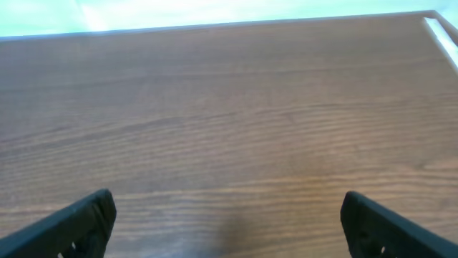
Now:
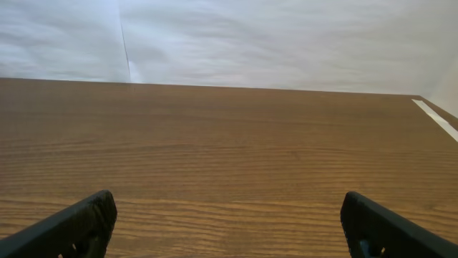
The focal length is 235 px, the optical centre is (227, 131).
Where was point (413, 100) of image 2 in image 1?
[426, 19]
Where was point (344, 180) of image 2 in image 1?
[339, 144]
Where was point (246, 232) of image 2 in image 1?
[242, 218]
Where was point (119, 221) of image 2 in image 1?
[117, 221]
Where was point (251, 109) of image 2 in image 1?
[238, 57]
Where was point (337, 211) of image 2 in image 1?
[329, 184]
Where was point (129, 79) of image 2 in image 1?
[88, 27]
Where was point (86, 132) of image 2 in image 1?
[58, 115]
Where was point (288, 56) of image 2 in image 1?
out of view
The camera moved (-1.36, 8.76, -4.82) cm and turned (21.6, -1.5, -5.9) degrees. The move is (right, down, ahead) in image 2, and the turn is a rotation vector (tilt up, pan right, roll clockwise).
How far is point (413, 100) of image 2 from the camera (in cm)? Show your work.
Same point in image 1: (426, 19)
Lens distortion: small
Corrected for the turn = (426, 19) rotated by (-21.6, 1.5, 5.9) degrees = (425, 133)
Parallax in y = 133 − 100 = 33 px
Pixels from centre = 133 − 131 = 2 px
Depth = (focal length × move down − pixels from centre × move ahead) ÷ parallax = (235 × 8.76 − 2 × (-4.82)) ÷ 33 = (2058.6 − (-9.64)) ÷ 33 = 2068.24 ÷ 33 = 62.7 cm
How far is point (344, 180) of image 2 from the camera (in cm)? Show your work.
Same point in image 1: (339, 144)
Lens distortion: small
Corrected for the turn = (339, 144) rotated by (-21.6, 1.5, 5.9) degrees = (353, 254)
Parallax in y = 254 − 180 = 74 px
Pixels from centre = 254 − 131 = 123 px
Depth = (focal length × move down − pixels from centre × move ahead) ÷ parallax = (235 × 8.76 − 123 × (-4.82)) ÷ 74 = (2058.6 − (-592.86)) ÷ 74 = 2651.46 ÷ 74 = 35.8 cm
